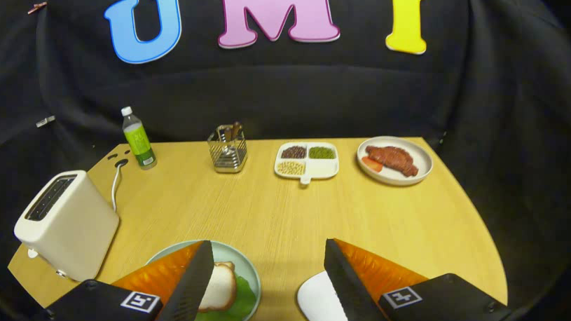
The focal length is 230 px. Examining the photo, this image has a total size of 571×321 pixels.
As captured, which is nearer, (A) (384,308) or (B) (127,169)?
(A) (384,308)

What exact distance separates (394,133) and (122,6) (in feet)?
3.778

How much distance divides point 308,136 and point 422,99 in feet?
1.508

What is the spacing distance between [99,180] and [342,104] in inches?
34.20

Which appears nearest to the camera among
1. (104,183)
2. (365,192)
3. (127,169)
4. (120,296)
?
(120,296)

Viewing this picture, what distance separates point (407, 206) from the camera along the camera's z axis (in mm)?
441

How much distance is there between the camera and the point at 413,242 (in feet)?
1.161

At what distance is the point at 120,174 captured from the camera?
24.18 inches

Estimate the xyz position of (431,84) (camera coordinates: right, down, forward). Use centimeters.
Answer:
(53.2, -30.7, 66.7)

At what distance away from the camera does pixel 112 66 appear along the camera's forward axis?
618mm

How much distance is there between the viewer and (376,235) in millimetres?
384

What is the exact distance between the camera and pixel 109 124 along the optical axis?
775mm

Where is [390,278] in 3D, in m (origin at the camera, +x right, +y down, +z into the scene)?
(0.052, 0.066, 0.090)

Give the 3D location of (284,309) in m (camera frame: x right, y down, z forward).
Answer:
(0.003, 0.249, 0.268)

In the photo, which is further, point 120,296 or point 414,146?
point 414,146

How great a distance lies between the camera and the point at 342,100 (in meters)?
0.717

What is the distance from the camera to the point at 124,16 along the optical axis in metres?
0.498

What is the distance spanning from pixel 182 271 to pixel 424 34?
2.900 ft

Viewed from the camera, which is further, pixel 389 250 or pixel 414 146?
pixel 414 146

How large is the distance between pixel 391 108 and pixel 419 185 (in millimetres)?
363

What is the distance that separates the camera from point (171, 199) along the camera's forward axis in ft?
1.651

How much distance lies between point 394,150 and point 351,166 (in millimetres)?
135

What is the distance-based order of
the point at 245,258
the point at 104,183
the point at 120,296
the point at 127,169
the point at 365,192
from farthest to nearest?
the point at 127,169, the point at 104,183, the point at 365,192, the point at 245,258, the point at 120,296
